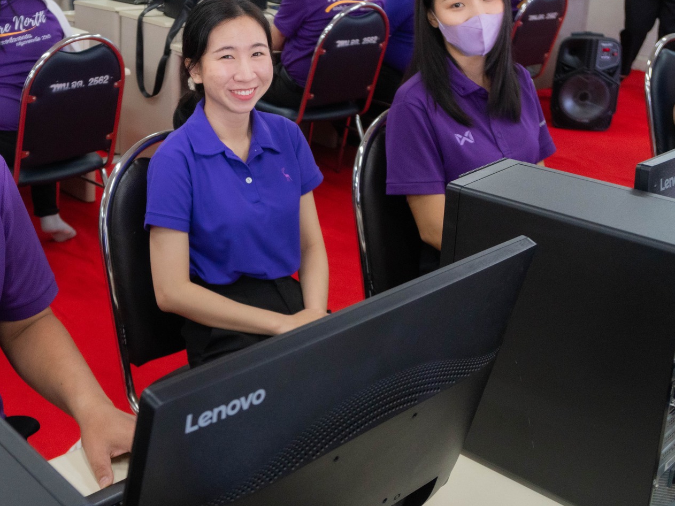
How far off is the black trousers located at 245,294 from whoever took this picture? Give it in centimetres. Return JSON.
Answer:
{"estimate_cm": 319}
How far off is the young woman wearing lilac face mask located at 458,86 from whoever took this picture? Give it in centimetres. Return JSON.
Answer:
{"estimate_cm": 338}
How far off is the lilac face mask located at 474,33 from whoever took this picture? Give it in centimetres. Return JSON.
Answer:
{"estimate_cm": 336}
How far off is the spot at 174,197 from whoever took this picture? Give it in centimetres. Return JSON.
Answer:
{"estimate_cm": 306}
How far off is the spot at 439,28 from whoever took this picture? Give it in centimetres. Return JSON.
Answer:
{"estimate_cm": 341}
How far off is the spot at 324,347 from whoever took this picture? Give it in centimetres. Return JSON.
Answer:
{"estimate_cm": 186}
